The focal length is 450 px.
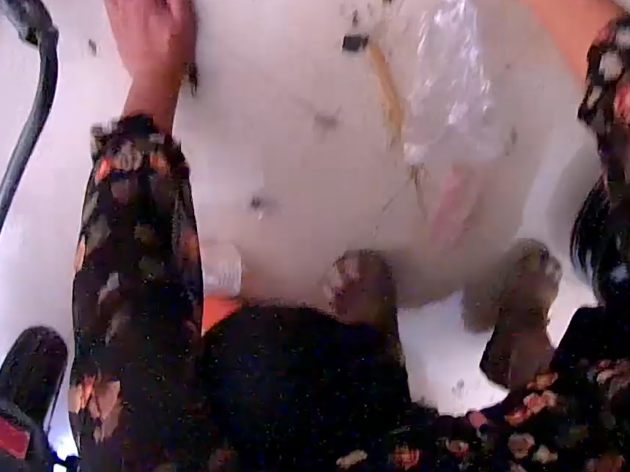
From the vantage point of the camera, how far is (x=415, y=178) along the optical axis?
21.57 inches

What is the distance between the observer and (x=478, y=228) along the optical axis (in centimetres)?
60.9

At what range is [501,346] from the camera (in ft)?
2.263

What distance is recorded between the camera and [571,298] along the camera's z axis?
2.030ft

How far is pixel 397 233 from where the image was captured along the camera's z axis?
601 millimetres

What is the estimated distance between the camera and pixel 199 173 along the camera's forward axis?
1.821 ft

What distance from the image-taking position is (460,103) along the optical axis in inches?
18.91

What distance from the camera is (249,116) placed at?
0.511 meters

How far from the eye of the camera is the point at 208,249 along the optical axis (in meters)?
0.610
